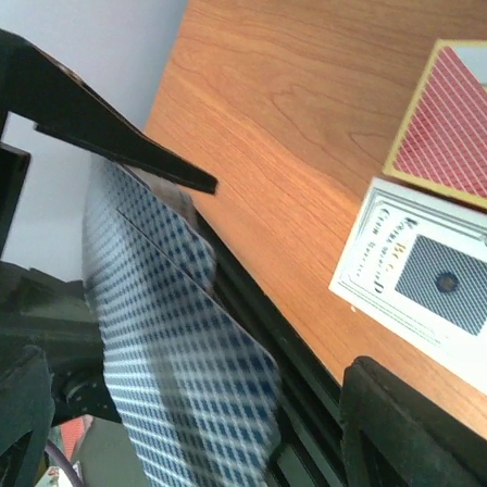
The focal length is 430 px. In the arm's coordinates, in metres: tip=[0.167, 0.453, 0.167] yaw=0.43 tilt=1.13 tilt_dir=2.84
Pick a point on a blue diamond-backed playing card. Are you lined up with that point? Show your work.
Blue diamond-backed playing card: pixel (192, 386)
Spot straight below the gripper: (199, 376)
Gap right in the image ≈ 0.006 m
Gap up in the image ≈ -0.001 m
Image right, in the arm's axes = (cos(yaw), sin(yaw)) = (cos(0.43), sin(0.43)) = (0.909, 0.417)
Image up, in the arm's axes = (-sin(yaw), cos(yaw)) = (-0.417, 0.909)
Move = gap right × image right + gap up × image up = 0.006 × (0.909, 0.417) + (-0.001) × (-0.417, 0.909) = (0.006, 0.002) m
Target = tip + move = (0.167, 0.453) + (0.006, 0.002) = (0.173, 0.455) m
Length of the move = √(0.006² + 0.002²) = 0.006 m
Lined up (within 0.02 m)? 0.006 < 0.02, so yes
